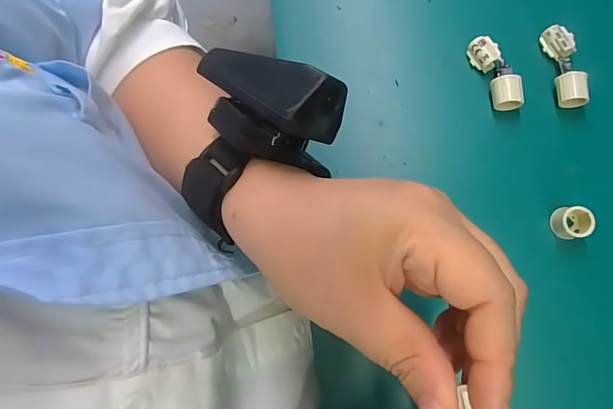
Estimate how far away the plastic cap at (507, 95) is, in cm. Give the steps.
Opposite edges: (507, 74), (507, 111)
Actual span ≈ 2.5 cm
Apparent span = 111 - 74 = 37 px
Focal length ≈ 430 px
Distance from the camera = focal length * actual span / apparent span = 430 * 2.5 / 37 = 29.1 cm
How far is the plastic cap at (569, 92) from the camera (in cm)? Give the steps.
Opposite edges: (572, 70), (572, 109)
Actual span ≈ 2.6 cm
Apparent span = 109 - 70 = 39 px
Distance from the camera = focal length * actual span / apparent span = 430 * 2.6 / 39 = 28.7 cm
